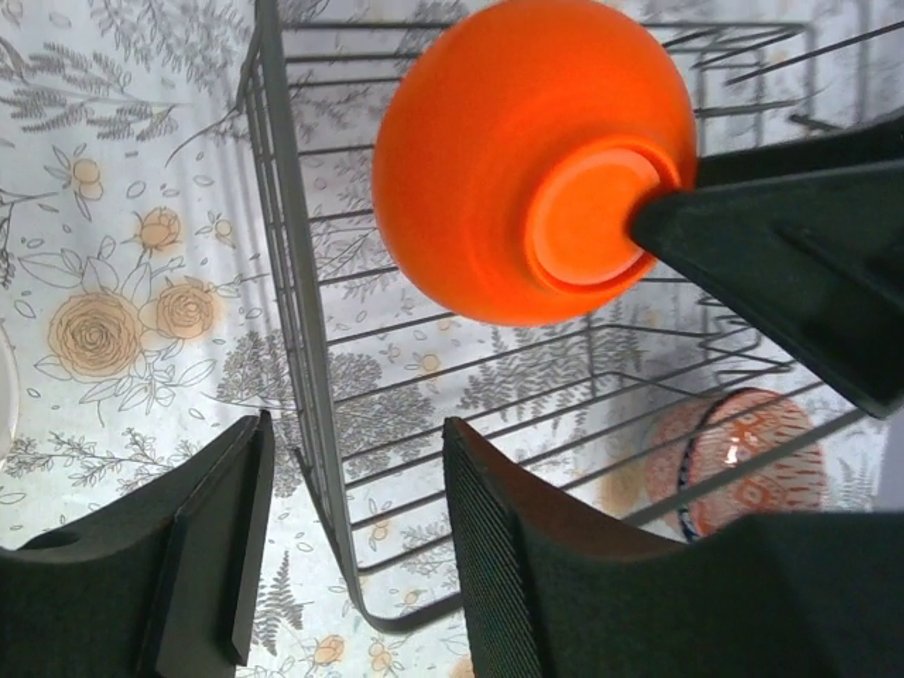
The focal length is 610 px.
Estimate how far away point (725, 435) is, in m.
0.411
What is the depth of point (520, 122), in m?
0.167
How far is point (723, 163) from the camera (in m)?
0.222
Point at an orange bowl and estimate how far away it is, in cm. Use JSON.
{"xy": [537, 134], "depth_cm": 16.6}
